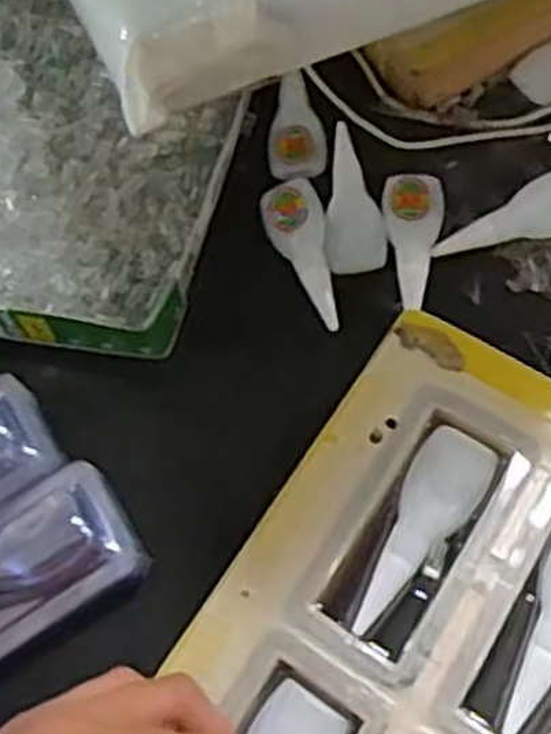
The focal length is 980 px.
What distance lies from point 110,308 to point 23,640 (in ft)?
0.492

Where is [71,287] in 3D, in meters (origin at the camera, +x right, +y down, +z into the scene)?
(-0.099, -0.040, 0.480)

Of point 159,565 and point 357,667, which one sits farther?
point 159,565

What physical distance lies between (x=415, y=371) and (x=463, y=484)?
1.99 inches

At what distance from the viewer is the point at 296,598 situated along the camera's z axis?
0.385m

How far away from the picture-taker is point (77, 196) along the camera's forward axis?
50.1 centimetres

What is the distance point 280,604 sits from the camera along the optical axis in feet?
1.265

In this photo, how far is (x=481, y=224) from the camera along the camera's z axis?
47.5 centimetres

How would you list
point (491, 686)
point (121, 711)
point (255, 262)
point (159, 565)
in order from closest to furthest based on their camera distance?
1. point (121, 711)
2. point (491, 686)
3. point (159, 565)
4. point (255, 262)

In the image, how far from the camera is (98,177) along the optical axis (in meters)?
0.504

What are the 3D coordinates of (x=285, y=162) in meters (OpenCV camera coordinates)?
(0.005, -0.107, 0.504)

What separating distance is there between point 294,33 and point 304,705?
9.99 inches

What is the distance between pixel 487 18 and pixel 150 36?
233 millimetres

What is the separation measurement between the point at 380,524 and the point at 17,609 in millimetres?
150

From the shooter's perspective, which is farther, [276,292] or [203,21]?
[276,292]

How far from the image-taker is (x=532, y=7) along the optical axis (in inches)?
20.18

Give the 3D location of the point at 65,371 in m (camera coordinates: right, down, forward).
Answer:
(-0.100, 0.001, 0.475)

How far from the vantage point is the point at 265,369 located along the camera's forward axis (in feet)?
1.509

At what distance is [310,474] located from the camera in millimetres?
407

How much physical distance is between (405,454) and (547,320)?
109 millimetres

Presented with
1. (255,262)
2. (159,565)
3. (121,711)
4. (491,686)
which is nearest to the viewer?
(121,711)

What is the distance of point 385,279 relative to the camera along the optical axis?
1.552ft

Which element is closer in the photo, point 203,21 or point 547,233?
point 203,21
